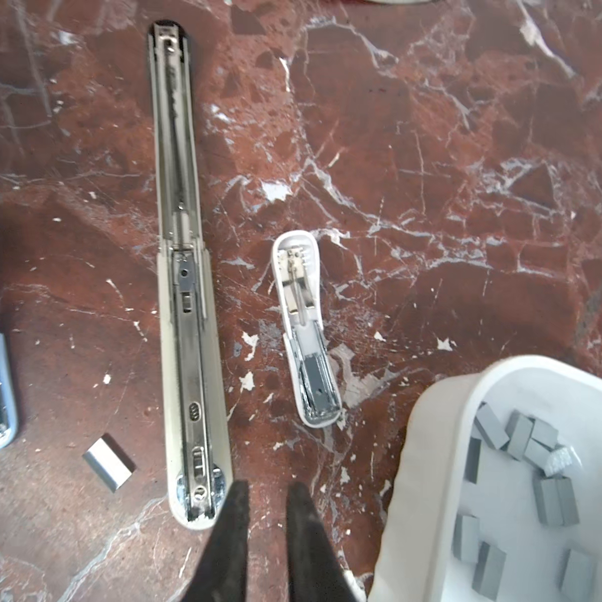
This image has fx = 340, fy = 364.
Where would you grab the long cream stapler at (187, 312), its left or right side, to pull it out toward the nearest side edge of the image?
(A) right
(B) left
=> B
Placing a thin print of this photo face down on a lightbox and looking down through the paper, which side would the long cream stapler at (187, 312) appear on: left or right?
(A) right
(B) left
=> A
